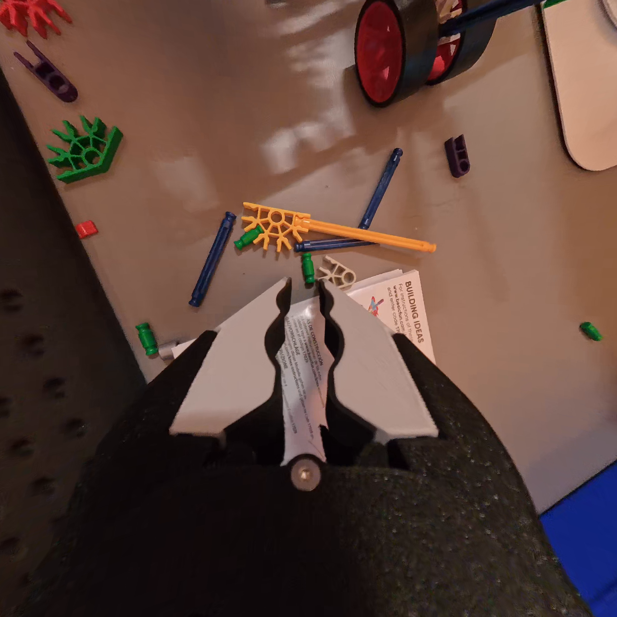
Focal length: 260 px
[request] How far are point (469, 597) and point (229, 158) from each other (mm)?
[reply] 178
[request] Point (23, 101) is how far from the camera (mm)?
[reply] 124
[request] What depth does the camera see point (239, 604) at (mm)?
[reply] 37
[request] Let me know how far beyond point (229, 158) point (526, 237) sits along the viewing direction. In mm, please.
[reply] 40
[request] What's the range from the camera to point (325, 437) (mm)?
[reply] 153
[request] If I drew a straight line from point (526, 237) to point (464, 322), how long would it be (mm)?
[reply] 76
